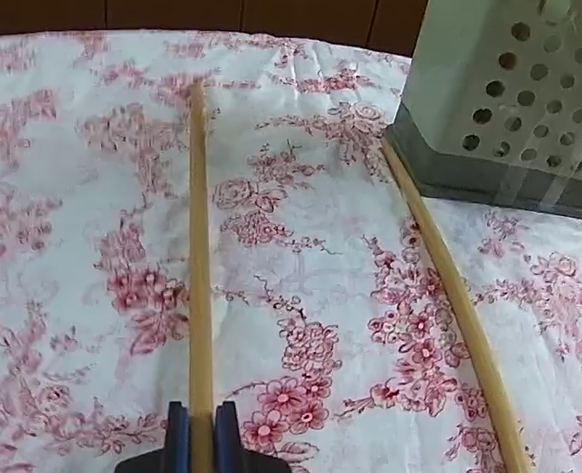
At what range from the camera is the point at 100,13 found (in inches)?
47.78

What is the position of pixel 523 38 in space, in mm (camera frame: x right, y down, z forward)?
(98, -82, 175)

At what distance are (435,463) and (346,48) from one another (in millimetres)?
294

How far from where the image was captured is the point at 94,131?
0.708 ft

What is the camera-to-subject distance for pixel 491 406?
14.8 cm

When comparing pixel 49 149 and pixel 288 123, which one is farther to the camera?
pixel 288 123

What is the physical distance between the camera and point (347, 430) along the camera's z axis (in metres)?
0.135

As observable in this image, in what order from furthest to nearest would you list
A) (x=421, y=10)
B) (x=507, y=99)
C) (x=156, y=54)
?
(x=421, y=10)
(x=156, y=54)
(x=507, y=99)

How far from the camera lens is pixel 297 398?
0.139 metres

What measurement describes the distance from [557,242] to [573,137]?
54 mm

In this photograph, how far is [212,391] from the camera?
131mm

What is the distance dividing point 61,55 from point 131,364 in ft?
0.749

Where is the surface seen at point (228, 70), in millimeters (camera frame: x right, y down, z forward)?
(-34, -100, 283)

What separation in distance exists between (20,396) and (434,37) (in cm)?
21.6

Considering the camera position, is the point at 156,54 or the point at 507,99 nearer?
the point at 507,99

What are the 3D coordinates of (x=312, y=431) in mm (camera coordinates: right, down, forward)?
(7, 55, 132)

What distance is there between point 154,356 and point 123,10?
134.4cm

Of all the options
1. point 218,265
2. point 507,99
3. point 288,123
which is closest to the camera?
point 218,265

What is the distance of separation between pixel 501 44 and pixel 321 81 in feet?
0.445

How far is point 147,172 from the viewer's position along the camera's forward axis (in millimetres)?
200

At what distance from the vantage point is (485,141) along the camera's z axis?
21.3 centimetres

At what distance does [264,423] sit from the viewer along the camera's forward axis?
13.1 centimetres

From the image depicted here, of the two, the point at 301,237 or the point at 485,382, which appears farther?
the point at 301,237
